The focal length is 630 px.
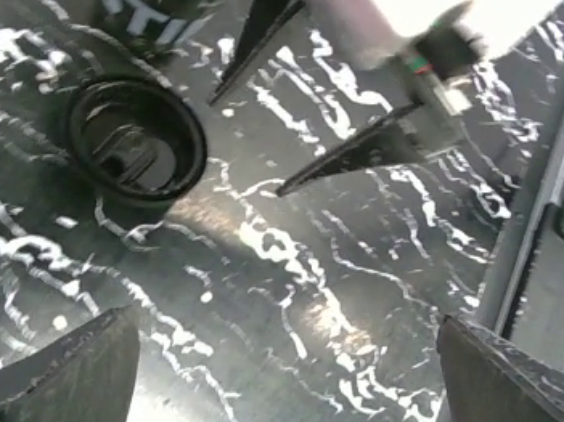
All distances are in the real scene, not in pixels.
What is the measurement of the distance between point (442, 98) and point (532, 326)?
0.370 metres

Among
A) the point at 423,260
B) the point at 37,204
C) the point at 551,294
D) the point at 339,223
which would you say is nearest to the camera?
the point at 37,204

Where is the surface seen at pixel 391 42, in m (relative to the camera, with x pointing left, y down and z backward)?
(-0.031, -0.048, -0.182)

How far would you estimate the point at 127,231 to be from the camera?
1.261 ft

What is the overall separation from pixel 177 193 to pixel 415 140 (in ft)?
0.600

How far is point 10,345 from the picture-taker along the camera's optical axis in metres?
0.331

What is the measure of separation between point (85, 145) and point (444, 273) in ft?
0.967

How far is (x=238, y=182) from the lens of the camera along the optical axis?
43.7 cm

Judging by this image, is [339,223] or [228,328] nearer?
[228,328]

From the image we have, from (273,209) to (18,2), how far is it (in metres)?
0.209

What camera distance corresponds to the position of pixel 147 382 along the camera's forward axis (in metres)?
0.359

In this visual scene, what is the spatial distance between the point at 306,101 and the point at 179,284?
0.186 meters

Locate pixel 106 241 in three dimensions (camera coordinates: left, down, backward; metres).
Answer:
(0.104, 0.019, -0.376)

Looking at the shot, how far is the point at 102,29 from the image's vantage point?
1.388ft

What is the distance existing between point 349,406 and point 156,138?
222 mm

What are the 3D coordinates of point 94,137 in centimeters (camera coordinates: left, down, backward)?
(11.6, -4.5, -39.3)

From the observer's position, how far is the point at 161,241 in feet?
1.292

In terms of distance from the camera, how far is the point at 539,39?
2.304ft

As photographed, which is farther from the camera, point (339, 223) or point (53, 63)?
point (339, 223)

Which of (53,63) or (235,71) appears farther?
(53,63)

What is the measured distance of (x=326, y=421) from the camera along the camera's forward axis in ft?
1.340

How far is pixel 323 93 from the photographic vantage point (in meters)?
0.506

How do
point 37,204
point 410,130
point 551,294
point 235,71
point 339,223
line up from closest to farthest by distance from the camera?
point 410,130, point 235,71, point 37,204, point 339,223, point 551,294
